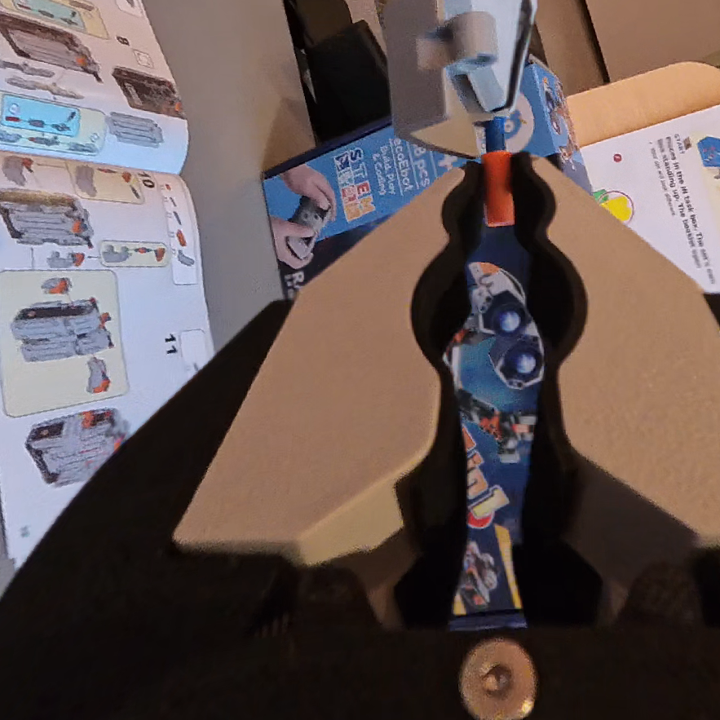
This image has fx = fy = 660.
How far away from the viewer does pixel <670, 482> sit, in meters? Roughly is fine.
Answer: It's 0.07 m away.
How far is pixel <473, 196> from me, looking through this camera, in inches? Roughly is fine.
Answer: I'd estimate 5 in.
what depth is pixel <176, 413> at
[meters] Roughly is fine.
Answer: I'd estimate 0.09 m.
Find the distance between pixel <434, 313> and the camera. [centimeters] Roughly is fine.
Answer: The depth is 10 cm.
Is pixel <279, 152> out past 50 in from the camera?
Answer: no
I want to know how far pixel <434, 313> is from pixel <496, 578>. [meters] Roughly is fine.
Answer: I get 0.35 m.
